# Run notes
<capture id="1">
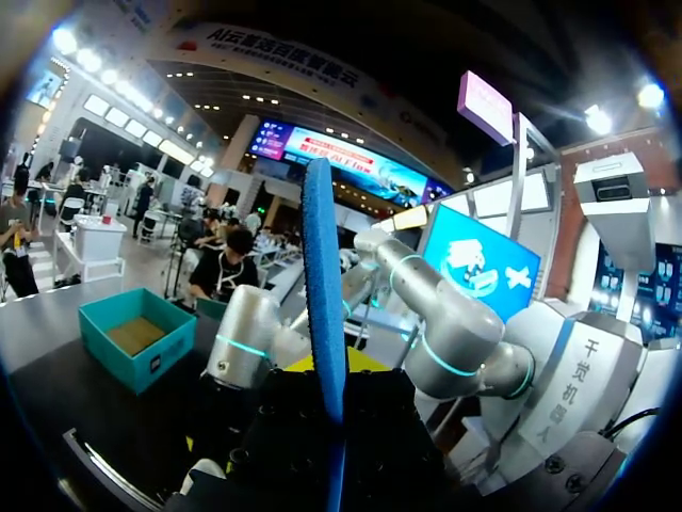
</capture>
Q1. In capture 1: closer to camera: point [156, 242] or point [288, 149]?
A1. point [156, 242]

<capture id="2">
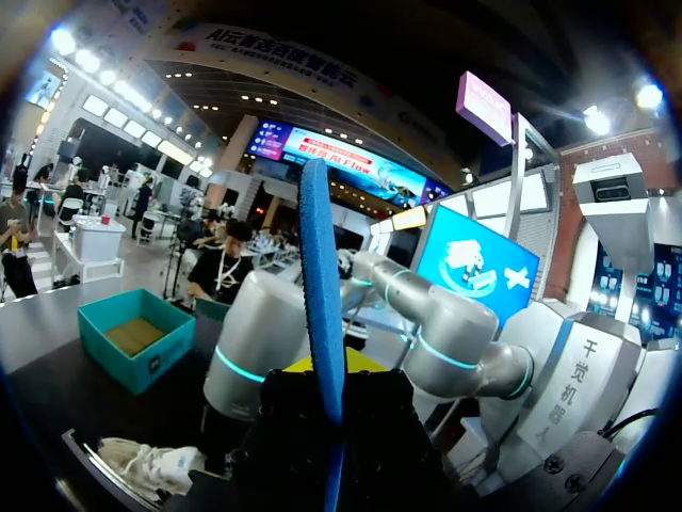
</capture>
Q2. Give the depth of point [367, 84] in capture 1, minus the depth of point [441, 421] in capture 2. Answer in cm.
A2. 273 cm

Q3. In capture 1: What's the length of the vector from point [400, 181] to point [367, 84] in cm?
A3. approximately 294 cm

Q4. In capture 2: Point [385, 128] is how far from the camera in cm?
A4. approximately 463 cm

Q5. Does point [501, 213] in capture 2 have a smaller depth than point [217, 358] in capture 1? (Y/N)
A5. N

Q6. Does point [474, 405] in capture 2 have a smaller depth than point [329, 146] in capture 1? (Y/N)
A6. Y

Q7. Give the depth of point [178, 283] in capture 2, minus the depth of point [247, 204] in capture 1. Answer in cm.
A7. -347 cm

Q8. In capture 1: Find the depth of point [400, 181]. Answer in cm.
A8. approximately 611 cm

